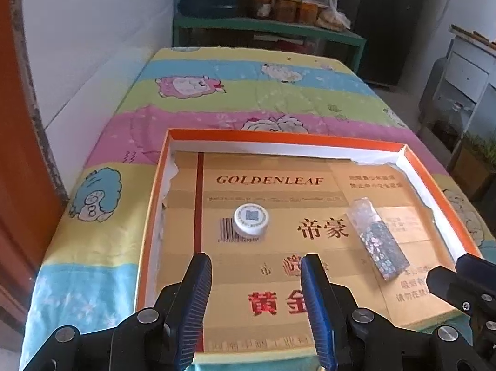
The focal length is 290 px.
Give your best guess for how wide the white bottle cap is.
29 mm

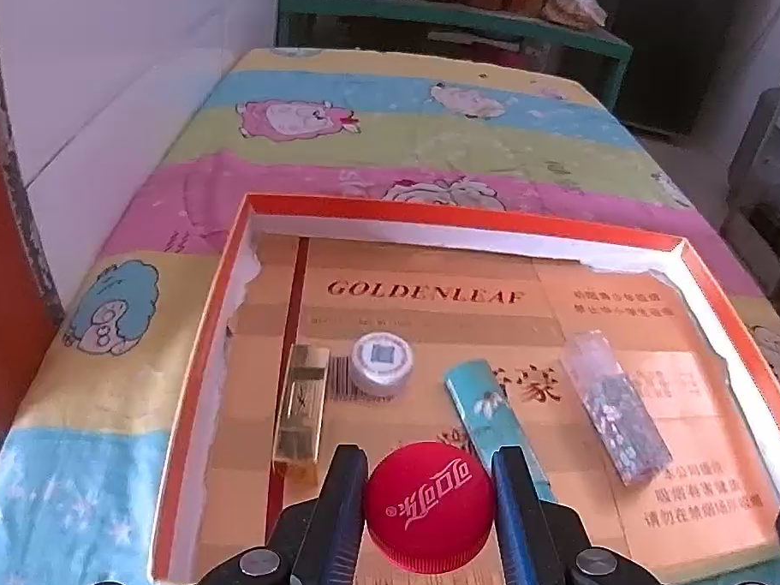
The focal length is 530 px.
Give your best guess for how wide the white cap @ (x=383, y=361) is.
29 mm

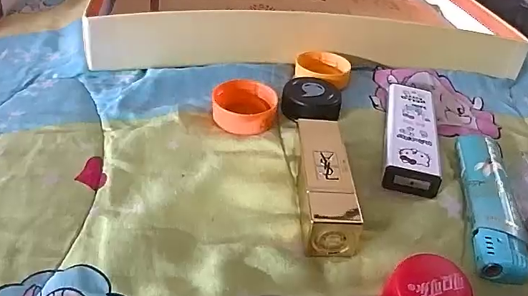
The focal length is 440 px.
Give your best guess for how wide the gold box is.
20 mm

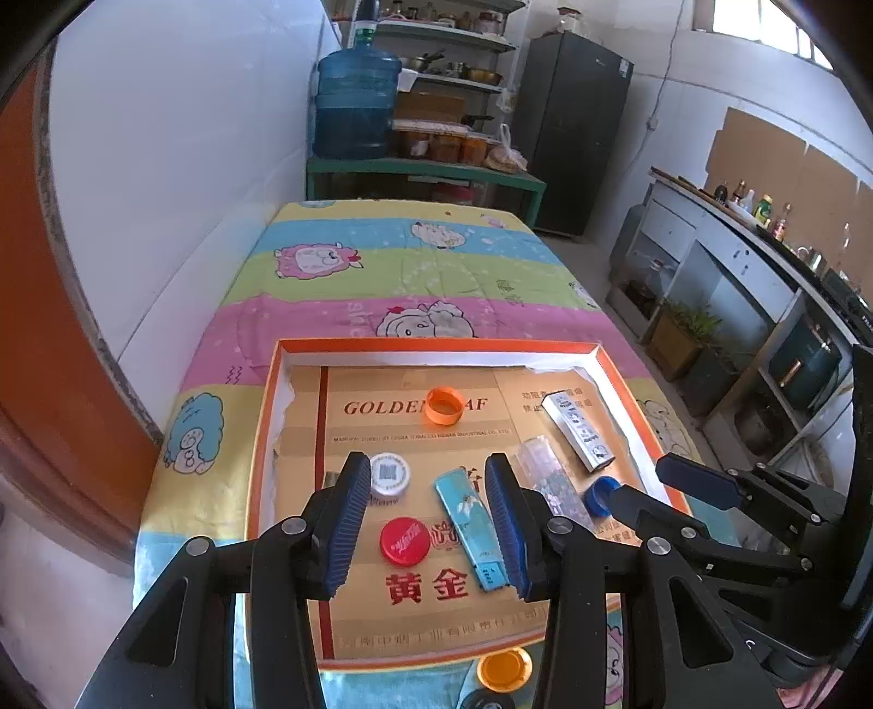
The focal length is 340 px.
Give your best guess for how wide the orange cap @ (x=443, y=404) is.
30 mm

